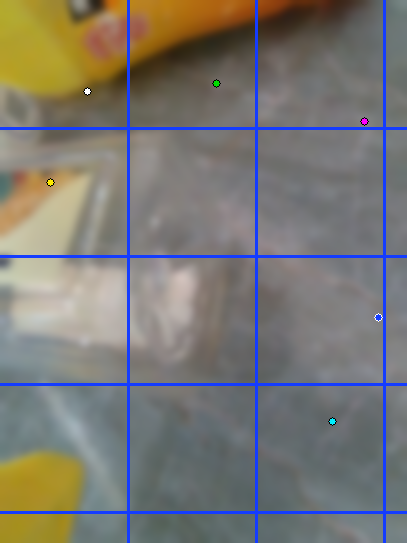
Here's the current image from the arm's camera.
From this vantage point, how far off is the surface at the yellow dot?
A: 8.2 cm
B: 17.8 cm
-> A
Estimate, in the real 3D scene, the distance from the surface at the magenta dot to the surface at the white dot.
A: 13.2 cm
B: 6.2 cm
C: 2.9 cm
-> A
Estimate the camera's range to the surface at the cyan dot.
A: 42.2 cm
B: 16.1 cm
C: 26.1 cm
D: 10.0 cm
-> D
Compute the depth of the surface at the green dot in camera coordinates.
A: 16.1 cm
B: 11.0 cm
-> A
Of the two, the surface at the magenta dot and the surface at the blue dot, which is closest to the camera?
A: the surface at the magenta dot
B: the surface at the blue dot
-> B
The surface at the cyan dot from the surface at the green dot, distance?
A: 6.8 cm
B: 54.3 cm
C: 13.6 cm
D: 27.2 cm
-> C
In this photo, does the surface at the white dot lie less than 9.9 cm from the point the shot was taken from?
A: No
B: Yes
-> A
